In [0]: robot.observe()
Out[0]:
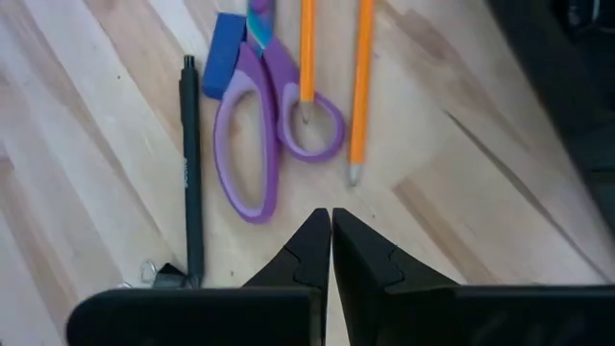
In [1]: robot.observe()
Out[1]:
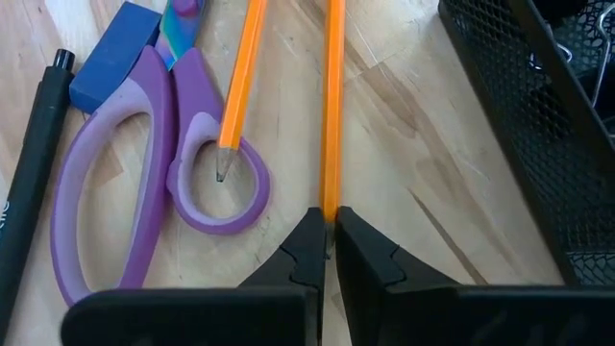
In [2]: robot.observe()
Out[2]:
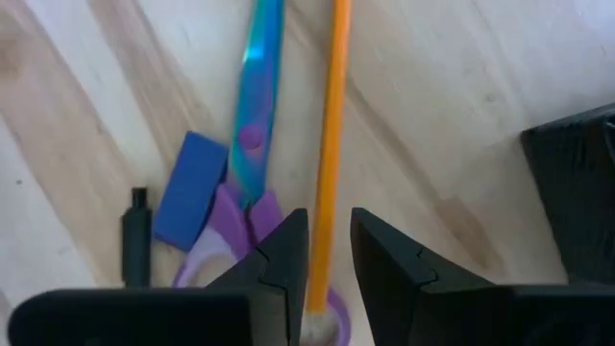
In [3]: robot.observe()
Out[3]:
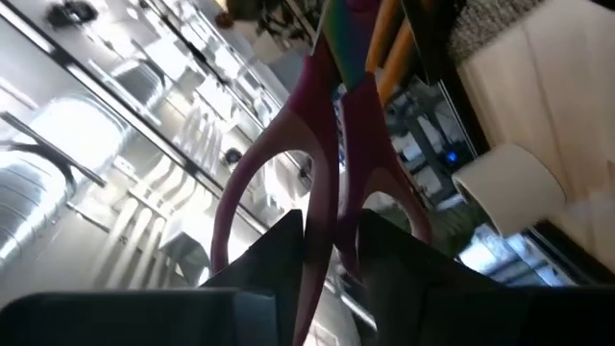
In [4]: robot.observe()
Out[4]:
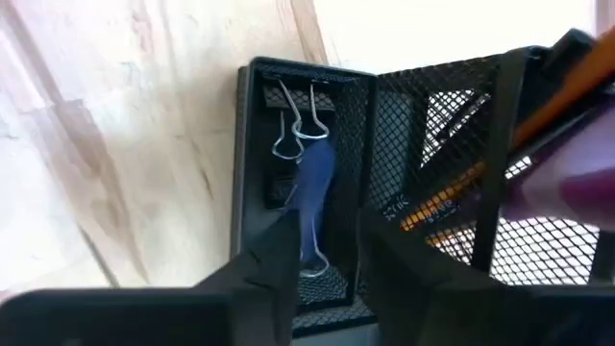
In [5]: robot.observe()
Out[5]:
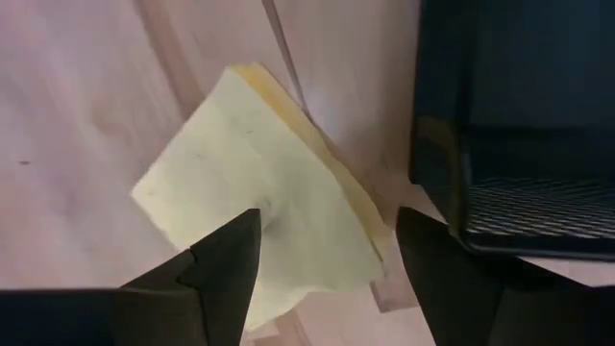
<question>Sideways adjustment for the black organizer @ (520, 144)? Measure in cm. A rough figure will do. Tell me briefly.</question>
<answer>6 cm right, more or less.</answer>
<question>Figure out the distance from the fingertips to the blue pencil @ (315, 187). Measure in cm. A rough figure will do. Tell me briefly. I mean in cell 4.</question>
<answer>The blue pencil @ (315, 187) is 5 cm away.</answer>
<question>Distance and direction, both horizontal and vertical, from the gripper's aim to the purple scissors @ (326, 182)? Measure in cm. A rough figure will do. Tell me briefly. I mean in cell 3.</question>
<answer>Move the gripper 0 cm left and 2 cm up.</answer>
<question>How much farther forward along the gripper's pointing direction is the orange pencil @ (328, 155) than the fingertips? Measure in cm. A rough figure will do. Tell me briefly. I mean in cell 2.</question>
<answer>Looks like 2 cm.</answer>
